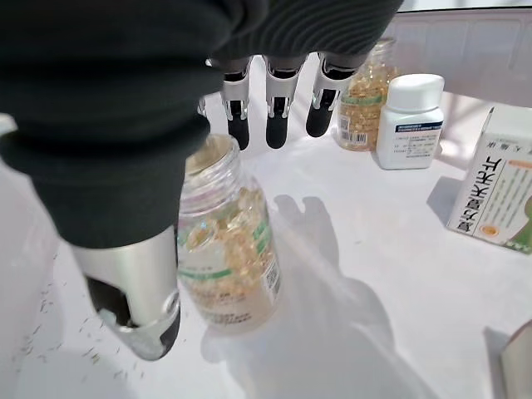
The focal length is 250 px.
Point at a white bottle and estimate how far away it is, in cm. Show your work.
Position in the image: (407, 115)
Endpoints: (405, 169), (417, 74)
Size in the image = sqrt((417 - 405)**2 + (169 - 74)**2) = 96 px
Real size ~ 7.4 cm
Depth = focal length * real size / size in the image = 250 * 7.4 / 96 = 19.3 cm
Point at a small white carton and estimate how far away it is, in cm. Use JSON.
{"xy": [493, 182], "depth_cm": 13.4}
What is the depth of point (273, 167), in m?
0.259
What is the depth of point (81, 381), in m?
0.140
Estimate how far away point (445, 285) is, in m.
0.140
